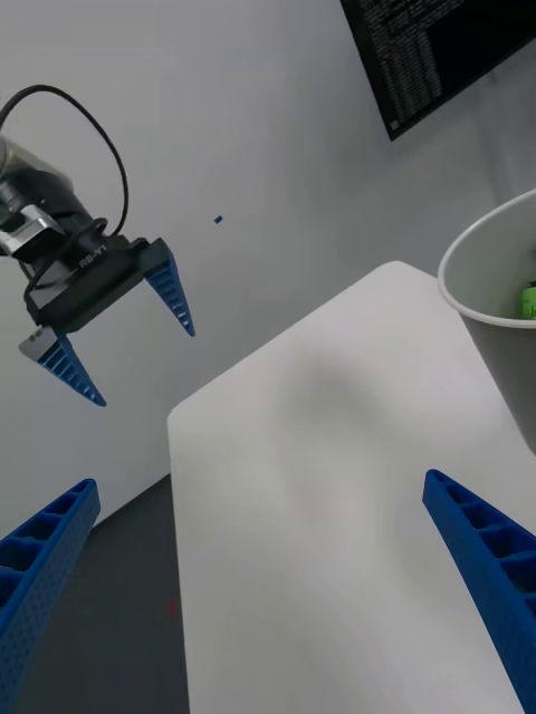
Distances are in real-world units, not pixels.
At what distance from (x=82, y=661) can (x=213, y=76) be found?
2.109 meters

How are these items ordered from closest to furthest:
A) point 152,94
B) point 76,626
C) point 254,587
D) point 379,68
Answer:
point 254,587, point 379,68, point 152,94, point 76,626

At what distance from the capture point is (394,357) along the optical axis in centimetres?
70.3

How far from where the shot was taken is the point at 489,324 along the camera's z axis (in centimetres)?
32.4

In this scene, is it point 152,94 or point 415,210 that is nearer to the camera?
point 152,94

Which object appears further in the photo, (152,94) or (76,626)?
(76,626)

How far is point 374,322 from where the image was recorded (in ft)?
2.639

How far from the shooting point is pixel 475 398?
561 millimetres

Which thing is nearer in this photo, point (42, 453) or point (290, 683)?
point (290, 683)

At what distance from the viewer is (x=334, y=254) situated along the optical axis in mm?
1812

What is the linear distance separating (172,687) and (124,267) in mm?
1436

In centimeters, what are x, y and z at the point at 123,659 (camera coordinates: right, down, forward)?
(-48.7, 103.7, 150.3)

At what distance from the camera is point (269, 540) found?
0.565 metres

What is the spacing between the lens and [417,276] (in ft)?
2.769

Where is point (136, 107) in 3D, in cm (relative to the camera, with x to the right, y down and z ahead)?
(-41.2, -82.3, 141.1)

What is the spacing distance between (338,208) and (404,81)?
516mm

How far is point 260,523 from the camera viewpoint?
1.946 feet

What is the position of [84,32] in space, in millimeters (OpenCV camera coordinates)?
(-537, -982, 1298)

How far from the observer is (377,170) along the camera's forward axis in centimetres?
171.4

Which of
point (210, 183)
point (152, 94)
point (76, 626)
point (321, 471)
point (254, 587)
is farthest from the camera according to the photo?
point (76, 626)

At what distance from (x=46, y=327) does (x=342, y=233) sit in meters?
1.540

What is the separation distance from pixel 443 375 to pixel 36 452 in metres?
1.735

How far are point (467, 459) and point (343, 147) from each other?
146.3cm
